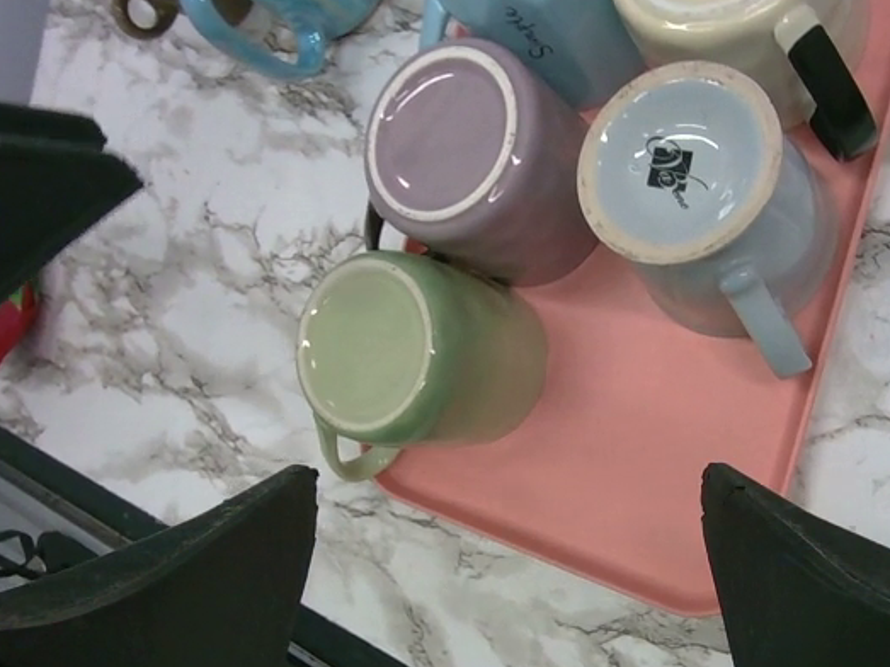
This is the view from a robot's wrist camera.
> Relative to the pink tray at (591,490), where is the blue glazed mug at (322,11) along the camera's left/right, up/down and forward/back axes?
left: 5.8 inches, up: 10.3 inches, forward: 2.1 inches
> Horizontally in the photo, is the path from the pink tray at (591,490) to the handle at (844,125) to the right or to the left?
right
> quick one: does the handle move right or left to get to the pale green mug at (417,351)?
left
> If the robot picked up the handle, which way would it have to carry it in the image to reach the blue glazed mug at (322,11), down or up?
up
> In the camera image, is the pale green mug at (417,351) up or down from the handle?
down
